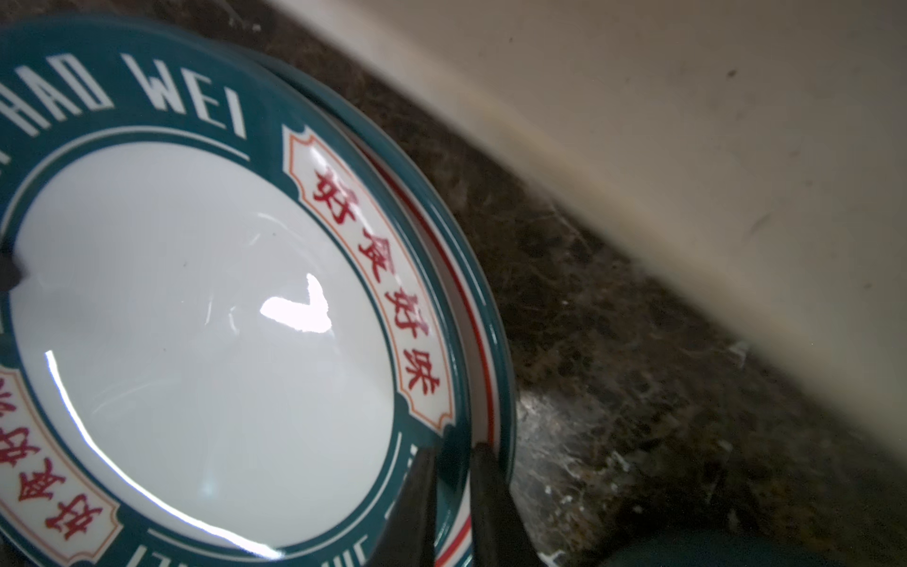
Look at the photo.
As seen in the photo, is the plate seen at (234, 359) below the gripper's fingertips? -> No.
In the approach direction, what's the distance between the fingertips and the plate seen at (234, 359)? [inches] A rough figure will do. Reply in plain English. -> Ignoring sideways offset, the plate seen at (234, 359) is ahead of the fingertips along the gripper's pointing direction by 1 in.
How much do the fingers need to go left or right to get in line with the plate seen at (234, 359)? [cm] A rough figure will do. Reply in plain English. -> The TCP must translate sideways to align with the plate seen at (234, 359), by 8 cm to the left.
